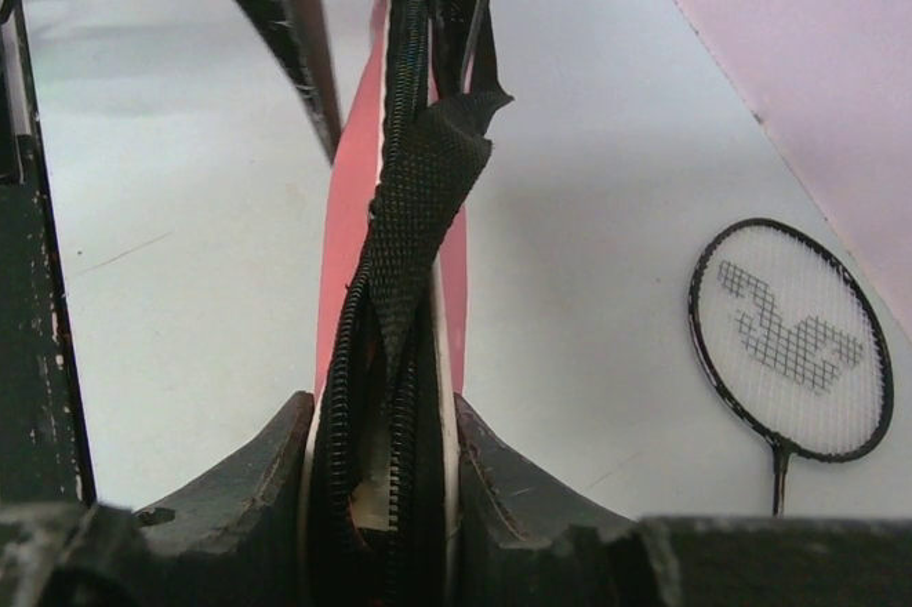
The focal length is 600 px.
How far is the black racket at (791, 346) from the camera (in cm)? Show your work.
Real size ≈ 22.5 cm
Edge pixels: (734, 225), (846, 461)
Size in the image = sqrt((846 - 734)^2 + (461 - 225)^2) = 261 px
Distance = focal length * real size / size in the image = 600 * 22.5 / 261 = 51.7 cm
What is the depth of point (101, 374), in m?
0.360
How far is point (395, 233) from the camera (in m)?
0.120
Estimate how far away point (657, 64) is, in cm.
64.9
